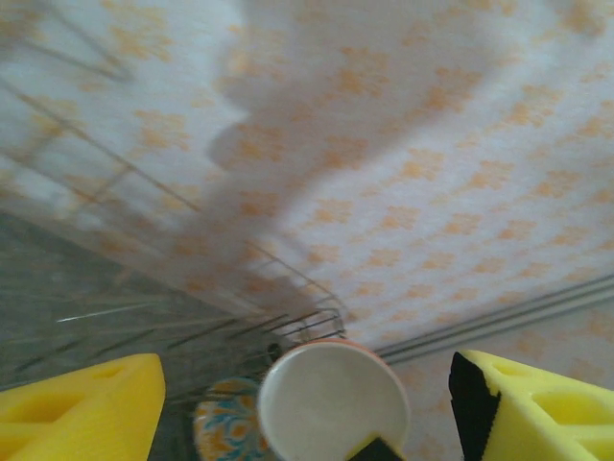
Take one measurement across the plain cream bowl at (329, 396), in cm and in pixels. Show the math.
Actual span ≈ 11.7 cm
Opposite edges: (258, 413), (402, 386)
Apparent span = √((402 − 258)² + (413 − 386)²) = 147 px
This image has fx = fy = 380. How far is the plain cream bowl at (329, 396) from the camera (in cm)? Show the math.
Depth = focal length × actual span ÷ apparent span = 380 × 11.7 ÷ 147 = 30.2 cm
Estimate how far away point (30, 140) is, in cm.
36.4
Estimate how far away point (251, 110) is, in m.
0.359
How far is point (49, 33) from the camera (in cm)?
29.0
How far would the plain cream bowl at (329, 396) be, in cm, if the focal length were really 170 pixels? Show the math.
Depth = focal length × actual span ÷ apparent span = 170 × 11.7 ÷ 147 = 13.5 cm
